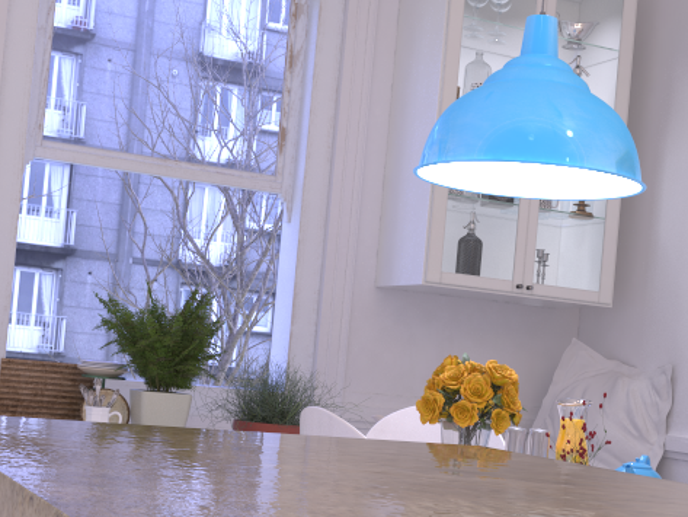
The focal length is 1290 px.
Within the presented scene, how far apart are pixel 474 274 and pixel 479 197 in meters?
0.28

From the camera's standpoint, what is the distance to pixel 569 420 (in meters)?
2.95

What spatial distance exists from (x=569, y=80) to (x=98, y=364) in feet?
5.82

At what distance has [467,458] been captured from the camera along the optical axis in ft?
4.20

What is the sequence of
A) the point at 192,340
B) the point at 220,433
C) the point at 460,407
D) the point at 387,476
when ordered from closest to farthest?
the point at 387,476
the point at 220,433
the point at 460,407
the point at 192,340

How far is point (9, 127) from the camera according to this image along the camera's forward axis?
4.42 m

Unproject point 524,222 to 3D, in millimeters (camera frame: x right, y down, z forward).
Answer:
(663, -133, 4737)

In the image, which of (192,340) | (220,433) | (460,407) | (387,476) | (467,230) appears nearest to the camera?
(387,476)

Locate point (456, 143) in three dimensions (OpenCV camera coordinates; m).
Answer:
(0.26, -0.26, 2.99)

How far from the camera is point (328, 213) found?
4.87 m

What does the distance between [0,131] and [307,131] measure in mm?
1122

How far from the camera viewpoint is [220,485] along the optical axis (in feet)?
2.61

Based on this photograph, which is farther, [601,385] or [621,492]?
[601,385]

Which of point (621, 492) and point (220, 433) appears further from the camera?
point (220, 433)

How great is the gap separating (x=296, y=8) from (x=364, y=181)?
0.71m

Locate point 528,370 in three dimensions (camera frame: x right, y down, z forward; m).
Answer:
(0.75, 0.45, 5.18)

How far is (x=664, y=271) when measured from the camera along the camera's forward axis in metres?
4.83

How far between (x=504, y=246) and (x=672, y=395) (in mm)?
829

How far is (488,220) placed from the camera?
184 inches

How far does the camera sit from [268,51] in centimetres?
494

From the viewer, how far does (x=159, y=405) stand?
156 inches

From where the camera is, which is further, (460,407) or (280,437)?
(460,407)

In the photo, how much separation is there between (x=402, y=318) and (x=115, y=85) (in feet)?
4.49
